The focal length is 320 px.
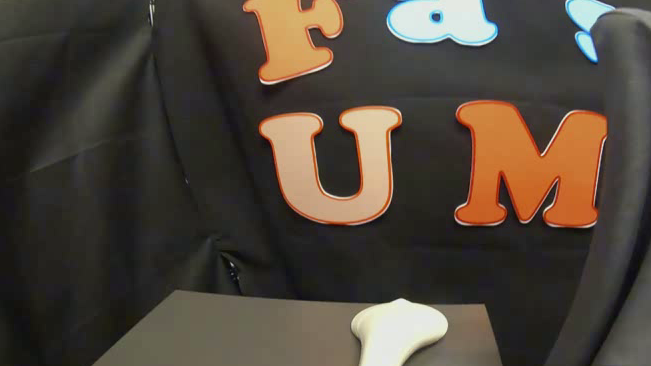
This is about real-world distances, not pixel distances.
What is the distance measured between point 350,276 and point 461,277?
0.300 meters

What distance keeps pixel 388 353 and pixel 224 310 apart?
0.264 meters

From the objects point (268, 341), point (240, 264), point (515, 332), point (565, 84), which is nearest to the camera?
point (268, 341)

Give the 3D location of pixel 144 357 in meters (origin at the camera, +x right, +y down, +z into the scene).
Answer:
(-0.242, 0.239, 0.306)

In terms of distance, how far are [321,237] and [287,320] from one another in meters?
0.470

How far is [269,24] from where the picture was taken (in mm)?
733

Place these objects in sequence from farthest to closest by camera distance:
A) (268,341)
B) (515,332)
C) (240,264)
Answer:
(240,264)
(515,332)
(268,341)

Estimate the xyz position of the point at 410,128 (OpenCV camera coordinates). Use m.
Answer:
(0.188, -0.148, 0.709)

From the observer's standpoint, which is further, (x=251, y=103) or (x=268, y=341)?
(x=251, y=103)

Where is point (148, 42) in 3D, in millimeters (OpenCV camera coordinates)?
(-465, -464, 679)

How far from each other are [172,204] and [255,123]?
1.056 ft

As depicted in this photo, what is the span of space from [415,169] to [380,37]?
379mm

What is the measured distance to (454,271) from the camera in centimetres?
71.6

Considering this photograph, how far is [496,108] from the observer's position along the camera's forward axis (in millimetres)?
620

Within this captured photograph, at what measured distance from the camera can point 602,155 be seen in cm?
52.6

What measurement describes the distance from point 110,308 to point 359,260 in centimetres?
66.2

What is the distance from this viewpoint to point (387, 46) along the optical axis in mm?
691

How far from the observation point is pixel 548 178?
0.591 meters

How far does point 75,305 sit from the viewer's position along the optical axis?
19.99 inches

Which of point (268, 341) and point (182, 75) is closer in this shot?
point (268, 341)

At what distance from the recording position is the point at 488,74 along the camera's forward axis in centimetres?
62.5

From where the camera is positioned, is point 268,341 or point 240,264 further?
point 240,264

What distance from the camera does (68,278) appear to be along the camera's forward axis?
0.508 meters
